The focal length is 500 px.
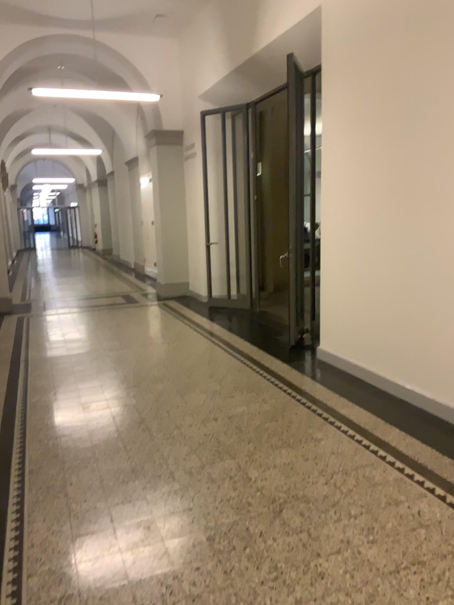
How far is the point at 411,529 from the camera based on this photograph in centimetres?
240

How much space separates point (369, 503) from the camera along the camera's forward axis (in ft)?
8.58

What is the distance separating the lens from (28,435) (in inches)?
140

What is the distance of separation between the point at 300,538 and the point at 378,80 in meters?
3.41

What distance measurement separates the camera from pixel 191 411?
12.7 feet

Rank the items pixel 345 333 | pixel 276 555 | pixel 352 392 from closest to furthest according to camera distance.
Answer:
pixel 276 555
pixel 352 392
pixel 345 333

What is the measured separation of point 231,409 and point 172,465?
94 cm

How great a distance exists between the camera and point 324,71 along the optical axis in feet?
15.5

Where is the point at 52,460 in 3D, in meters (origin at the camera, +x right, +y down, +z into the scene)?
(-1.09, 1.04, 3.16)

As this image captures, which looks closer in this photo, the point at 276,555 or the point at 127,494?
the point at 276,555

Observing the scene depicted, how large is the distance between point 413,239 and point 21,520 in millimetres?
3160

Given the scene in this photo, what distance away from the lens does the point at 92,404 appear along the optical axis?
4.05m

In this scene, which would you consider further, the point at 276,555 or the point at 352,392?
the point at 352,392

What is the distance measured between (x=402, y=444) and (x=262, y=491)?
1.06m

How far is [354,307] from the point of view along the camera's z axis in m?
4.61

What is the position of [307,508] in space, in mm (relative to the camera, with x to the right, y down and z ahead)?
(419, 1094, 2586)

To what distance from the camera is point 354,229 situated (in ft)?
14.8

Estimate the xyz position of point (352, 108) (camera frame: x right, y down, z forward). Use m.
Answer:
(1.10, -1.63, 4.36)

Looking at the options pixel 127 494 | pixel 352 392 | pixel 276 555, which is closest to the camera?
pixel 276 555

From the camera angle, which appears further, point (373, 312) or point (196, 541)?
point (373, 312)

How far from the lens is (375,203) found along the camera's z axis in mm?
4168

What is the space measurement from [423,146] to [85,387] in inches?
132

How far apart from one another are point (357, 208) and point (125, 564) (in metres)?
3.38
